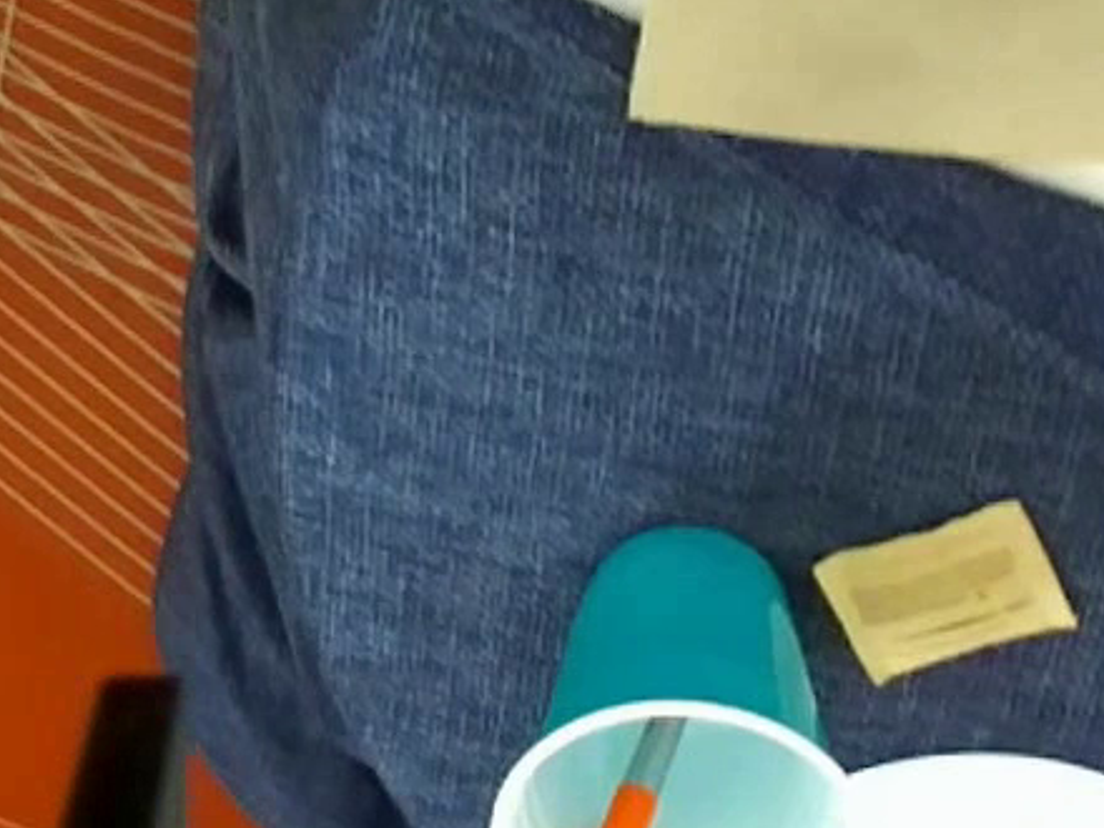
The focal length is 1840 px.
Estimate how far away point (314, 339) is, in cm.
54.9
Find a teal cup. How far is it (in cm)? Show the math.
Pixel: (678, 651)
Edge pixels: (550, 701), (841, 824)
Size in the image = sqrt((841 - 550)^2 + (824 - 701)^2) = 316 px
Physical size: about 8.7 cm
Depth = focal length * physical size / size in the image = 1840 * 8.7 / 316 = 50.7 cm
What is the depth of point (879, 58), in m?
0.473
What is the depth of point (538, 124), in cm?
50.0
